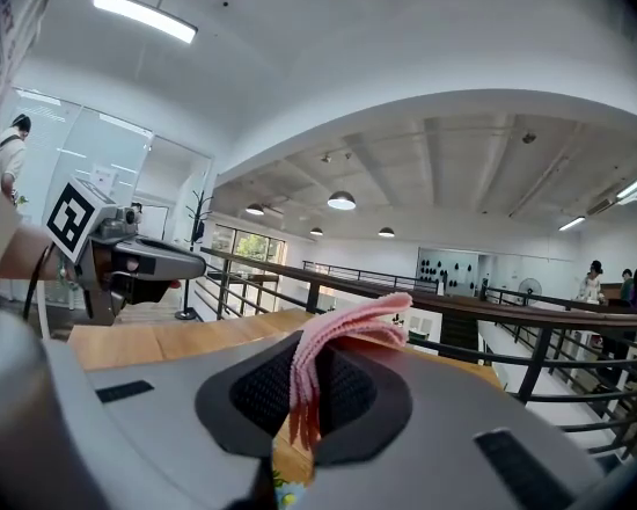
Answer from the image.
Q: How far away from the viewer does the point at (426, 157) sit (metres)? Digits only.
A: 2.930
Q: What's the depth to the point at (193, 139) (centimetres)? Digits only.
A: 181.4
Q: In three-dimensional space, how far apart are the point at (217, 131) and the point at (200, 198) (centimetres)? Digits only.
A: 110.0
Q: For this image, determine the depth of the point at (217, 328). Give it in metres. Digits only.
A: 0.548
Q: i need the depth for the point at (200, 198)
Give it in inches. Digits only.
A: 77.5
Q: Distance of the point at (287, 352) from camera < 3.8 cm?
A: No
